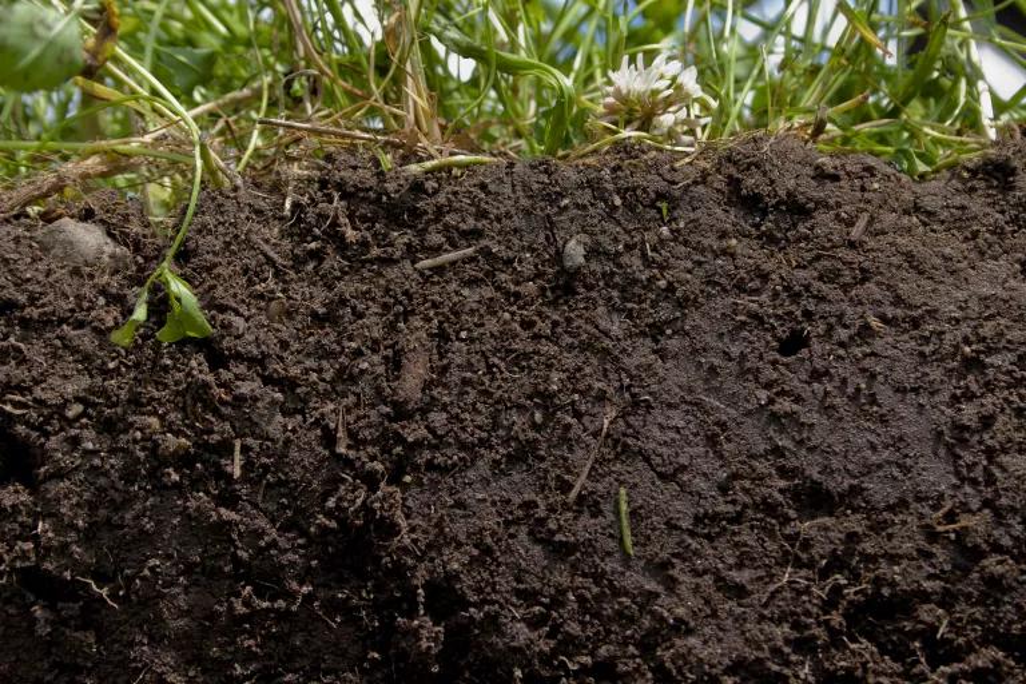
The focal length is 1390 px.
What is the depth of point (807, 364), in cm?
23.3
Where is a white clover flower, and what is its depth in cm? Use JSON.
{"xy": [656, 99], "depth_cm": 25.8}
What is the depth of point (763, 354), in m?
0.234
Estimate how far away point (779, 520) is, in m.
0.226
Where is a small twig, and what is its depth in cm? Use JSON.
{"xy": [334, 131], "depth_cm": 25.2}
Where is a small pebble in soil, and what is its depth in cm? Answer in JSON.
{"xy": [82, 245], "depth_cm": 24.2}
